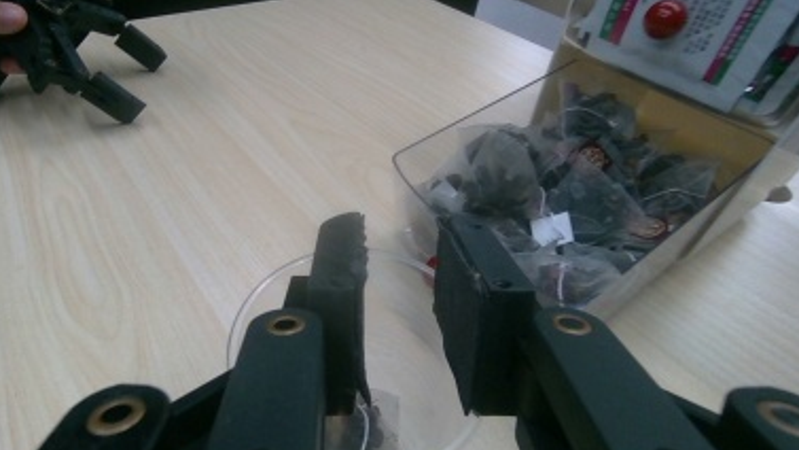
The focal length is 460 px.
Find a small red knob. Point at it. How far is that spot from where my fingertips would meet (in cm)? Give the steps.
Where the fingertips would meet: pixel (393, 245), depth ≈ 11.2 cm
Small red knob: pixel (666, 13), depth ≈ 20.4 cm
Forward = object depth - fingertip depth = 20.4 - 11.2 = 9.2 cm
Right of the fingertips ≈ 12.9 cm
Down from the fingertips ≈ -9.8 cm
Distance = sqrt(forward^2 + right^2 + down^2) = sqrt(9.2^2 + 12.9^2 + (-9.8)^2) = 18.6 cm
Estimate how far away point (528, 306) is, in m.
0.074
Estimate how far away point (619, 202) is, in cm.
24.1
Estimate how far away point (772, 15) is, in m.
0.189
